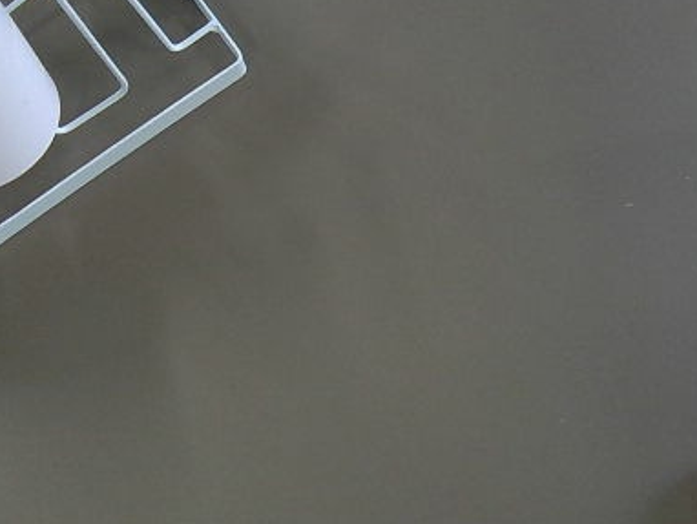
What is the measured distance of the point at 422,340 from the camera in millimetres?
410

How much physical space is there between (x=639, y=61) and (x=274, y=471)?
27.6cm

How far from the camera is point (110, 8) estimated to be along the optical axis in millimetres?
459

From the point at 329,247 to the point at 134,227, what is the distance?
100 mm

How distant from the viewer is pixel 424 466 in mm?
395

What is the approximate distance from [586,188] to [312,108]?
14.4 cm

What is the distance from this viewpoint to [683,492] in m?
0.39

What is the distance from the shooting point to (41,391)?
0.41 metres

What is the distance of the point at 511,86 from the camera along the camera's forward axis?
438 mm

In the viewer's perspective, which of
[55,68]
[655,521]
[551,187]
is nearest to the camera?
[655,521]

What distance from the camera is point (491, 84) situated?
1.440 feet

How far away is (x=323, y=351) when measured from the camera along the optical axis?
0.41 metres

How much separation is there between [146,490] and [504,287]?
0.646ft

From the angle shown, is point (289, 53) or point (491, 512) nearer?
point (491, 512)

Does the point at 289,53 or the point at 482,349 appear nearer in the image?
the point at 482,349

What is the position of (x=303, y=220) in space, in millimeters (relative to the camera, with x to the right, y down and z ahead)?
(-22, -21, 427)

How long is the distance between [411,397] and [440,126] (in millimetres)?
138

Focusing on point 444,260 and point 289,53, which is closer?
point 444,260

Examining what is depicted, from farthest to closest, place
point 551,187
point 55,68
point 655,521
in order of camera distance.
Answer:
point 55,68 → point 551,187 → point 655,521

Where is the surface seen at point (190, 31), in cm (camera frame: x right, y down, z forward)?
(-8.4, -12.2, 45.2)

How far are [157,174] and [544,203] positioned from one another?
0.20 metres

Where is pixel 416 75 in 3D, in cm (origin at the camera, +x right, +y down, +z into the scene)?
(3.5, -9.6, 44.2)

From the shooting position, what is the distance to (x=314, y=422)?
40.3 centimetres
